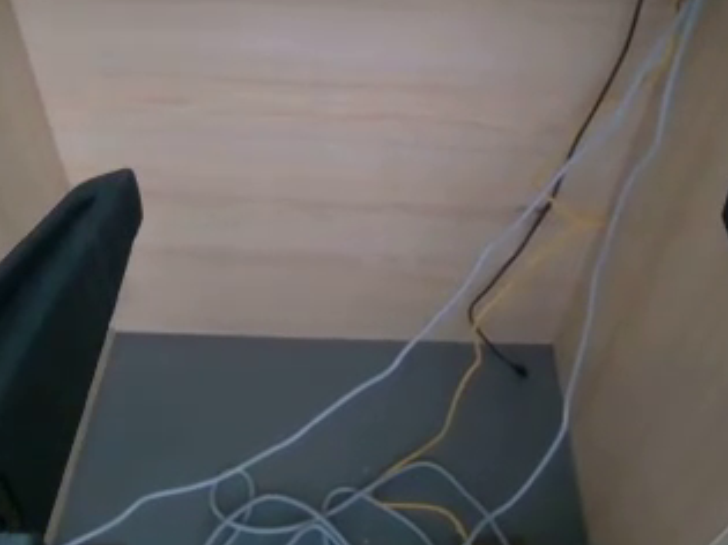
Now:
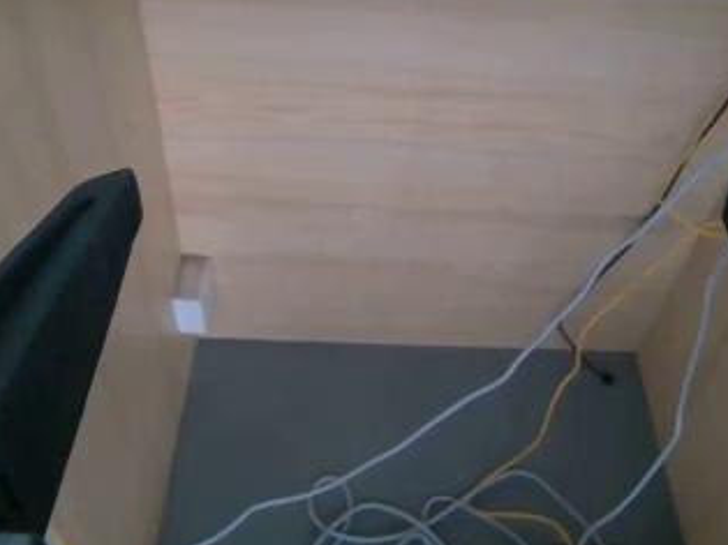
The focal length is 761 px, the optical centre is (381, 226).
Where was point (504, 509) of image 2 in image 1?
[404, 500]
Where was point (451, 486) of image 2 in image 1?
[355, 477]
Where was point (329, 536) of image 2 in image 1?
[227, 527]
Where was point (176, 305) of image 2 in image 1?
hidden
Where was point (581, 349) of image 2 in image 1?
[495, 343]
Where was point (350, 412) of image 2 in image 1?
[257, 404]
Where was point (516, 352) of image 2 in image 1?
[430, 345]
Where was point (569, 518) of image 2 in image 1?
[470, 508]
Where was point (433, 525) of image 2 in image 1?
[332, 516]
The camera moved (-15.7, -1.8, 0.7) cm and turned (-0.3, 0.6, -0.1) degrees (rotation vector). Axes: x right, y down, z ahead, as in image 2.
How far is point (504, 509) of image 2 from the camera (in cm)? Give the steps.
Match in image 1: (404, 500)
Lens distortion: small
Corrected for the turn = (404, 500) rotated by (0.3, -0.6, 0.1) degrees = (396, 495)
Shift in x = 396 - 504 = -108 px
Pixels from centre = 396 - 381 = 15 px
Depth = (focal length * move right - pixels from centre * move ahead) / shift = (761 * (-15.7) - 15 * 0.7) / (-108) = (-11947.7 - 10.5) / (-108) = -11958.2 / (-108) = 110.7 cm
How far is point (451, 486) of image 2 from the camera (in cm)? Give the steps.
Match in image 1: (355, 477)
Lens distortion: small
Corrected for the turn = (355, 477) rotated by (0.3, -0.6, 0.1) degrees = (347, 473)
Shift in x = 347 - 451 = -104 px
Pixels from centre = 347 - 381 = -34 px
Depth = (focal length * move right - pixels from centre * move ahead) / shift = (761 * (-15.7) - (-34) * 0.7) / (-104) = (-11947.7 - (-23.8)) / (-104) = -11923.9 / (-104) = 114.7 cm
